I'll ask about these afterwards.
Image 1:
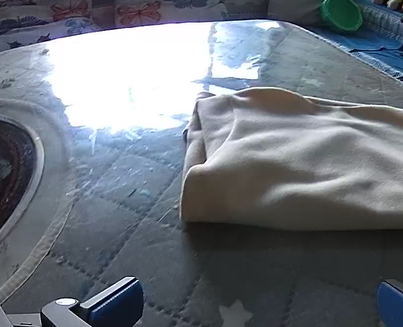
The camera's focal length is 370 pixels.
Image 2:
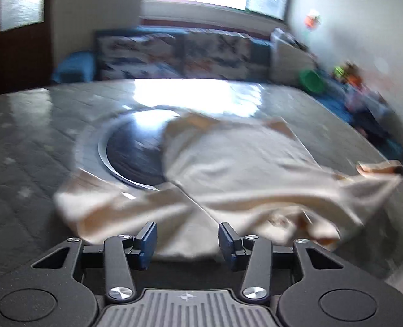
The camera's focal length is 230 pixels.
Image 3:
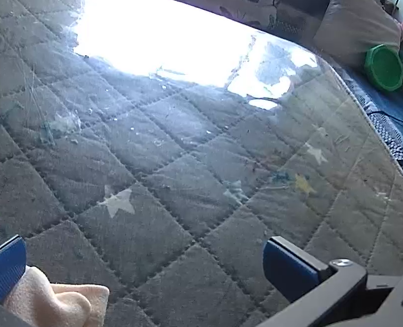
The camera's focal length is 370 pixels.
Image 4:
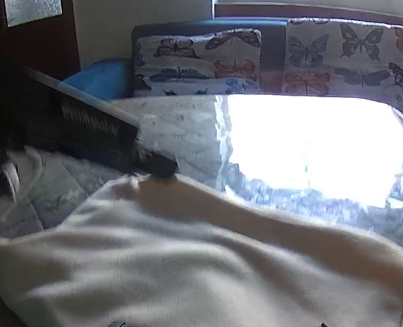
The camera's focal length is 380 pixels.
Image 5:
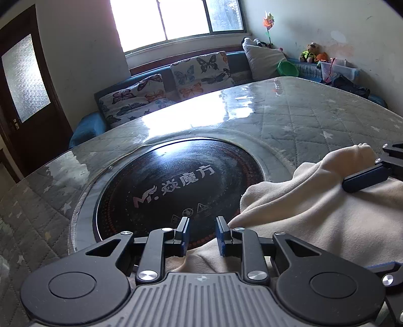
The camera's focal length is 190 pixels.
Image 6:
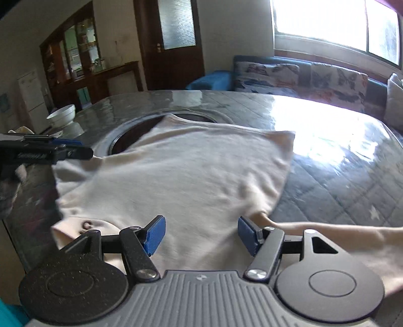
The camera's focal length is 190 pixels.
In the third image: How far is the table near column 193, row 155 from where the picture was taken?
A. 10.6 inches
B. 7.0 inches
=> A
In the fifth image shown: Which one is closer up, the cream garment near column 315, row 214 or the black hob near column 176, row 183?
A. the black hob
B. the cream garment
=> B
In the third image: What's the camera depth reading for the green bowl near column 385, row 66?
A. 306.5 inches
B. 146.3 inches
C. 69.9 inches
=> C
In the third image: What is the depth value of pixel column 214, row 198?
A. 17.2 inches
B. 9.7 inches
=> B
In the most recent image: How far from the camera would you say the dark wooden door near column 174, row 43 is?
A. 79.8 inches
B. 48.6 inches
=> A
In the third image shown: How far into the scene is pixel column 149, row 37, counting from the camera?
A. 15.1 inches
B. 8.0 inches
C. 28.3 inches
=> A
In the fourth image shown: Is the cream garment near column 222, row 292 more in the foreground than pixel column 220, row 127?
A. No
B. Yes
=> B
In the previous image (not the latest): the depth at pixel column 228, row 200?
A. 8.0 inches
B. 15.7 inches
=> A
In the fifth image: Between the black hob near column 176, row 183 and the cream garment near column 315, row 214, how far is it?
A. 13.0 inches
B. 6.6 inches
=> B
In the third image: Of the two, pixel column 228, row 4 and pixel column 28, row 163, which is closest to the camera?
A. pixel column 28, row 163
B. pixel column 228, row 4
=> A
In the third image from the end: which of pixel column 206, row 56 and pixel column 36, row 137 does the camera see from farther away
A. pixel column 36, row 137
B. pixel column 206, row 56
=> B
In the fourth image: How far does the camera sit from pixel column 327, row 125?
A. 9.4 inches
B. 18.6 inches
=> B
